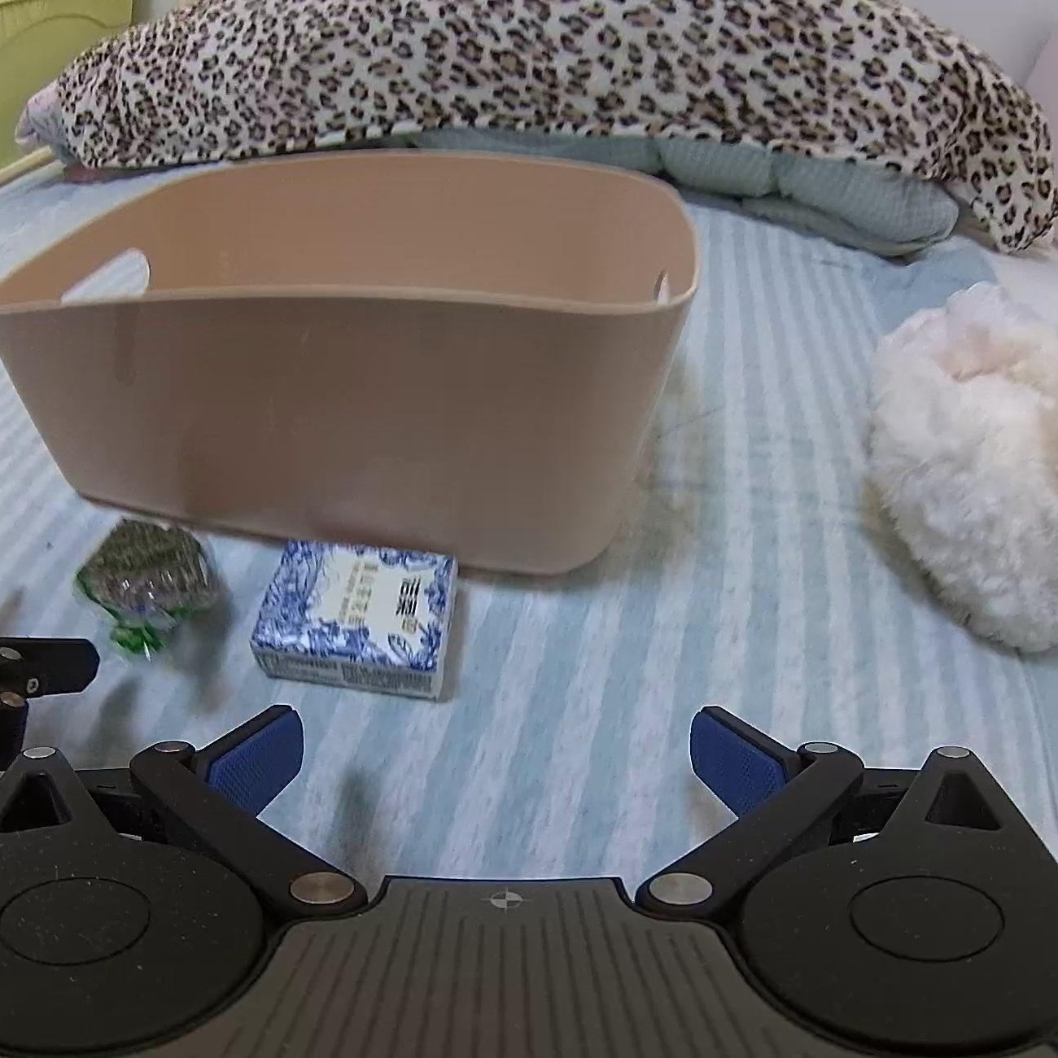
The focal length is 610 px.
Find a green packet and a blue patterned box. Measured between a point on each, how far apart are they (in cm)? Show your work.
Green packet: pixel (149, 574), depth: about 18.4 cm
Blue patterned box: pixel (347, 615), depth: about 19.1 cm
Gap in the image plane: about 7.3 cm
Depth gap = 19.1 - 18.4 = 0.7 cm
Total distance = sqrt(gap in the image plane^2 + depth gap^2) = sqrt(7.3^2 + 0.7^2) = 7.3 cm
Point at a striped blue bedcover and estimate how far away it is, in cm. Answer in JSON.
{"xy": [754, 585], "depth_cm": 23.3}
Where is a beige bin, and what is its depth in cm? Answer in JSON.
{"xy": [366, 347], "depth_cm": 15.0}
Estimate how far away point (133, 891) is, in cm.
5.0
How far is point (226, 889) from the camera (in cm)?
5.4
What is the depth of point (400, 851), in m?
0.166
